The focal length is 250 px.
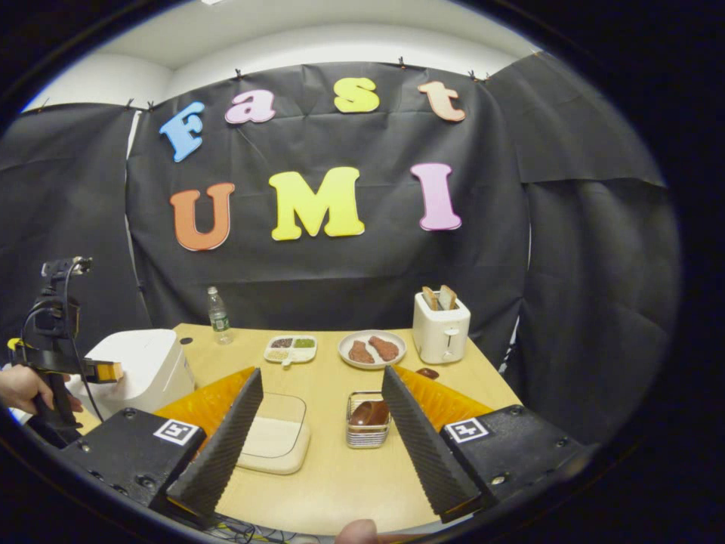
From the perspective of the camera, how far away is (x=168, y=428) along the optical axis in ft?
0.150

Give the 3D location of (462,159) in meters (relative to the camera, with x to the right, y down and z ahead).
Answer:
(0.450, -0.533, 0.866)

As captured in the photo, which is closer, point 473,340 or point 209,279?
point 209,279

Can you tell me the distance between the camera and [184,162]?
737 mm

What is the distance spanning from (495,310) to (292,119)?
1279 millimetres

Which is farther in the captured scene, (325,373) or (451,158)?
(451,158)

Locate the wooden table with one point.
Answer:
[324, 468]

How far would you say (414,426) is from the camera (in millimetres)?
83

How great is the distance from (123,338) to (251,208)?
69.8 centimetres

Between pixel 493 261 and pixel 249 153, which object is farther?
pixel 493 261

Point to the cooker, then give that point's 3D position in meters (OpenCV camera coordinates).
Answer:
[143,366], at (-0.382, 0.196, 0.266)

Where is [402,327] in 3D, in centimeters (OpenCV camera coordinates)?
(16.8, 24.9, 94.0)

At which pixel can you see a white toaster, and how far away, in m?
[441, 329], 0.572 m

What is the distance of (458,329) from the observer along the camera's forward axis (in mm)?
568

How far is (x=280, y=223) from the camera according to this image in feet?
2.838

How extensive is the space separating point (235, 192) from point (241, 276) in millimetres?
388

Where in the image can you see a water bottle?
[219, 315]

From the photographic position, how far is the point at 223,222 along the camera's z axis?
2.714ft

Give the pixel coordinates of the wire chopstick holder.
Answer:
[367,419]

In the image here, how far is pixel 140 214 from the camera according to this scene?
0.681 m

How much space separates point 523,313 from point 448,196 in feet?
2.224

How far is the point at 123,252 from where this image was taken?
65.4cm
